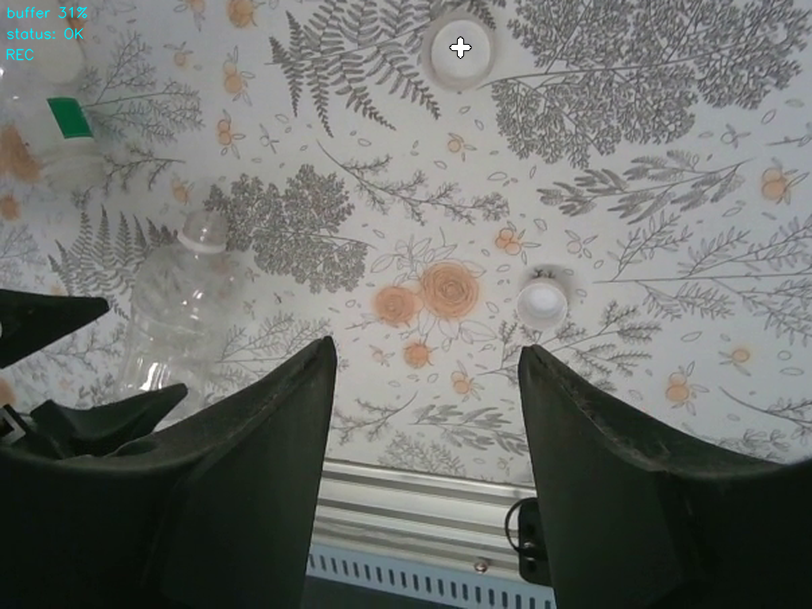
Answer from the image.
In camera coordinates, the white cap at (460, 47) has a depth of 30.0 cm.
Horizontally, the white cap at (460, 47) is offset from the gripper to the right.
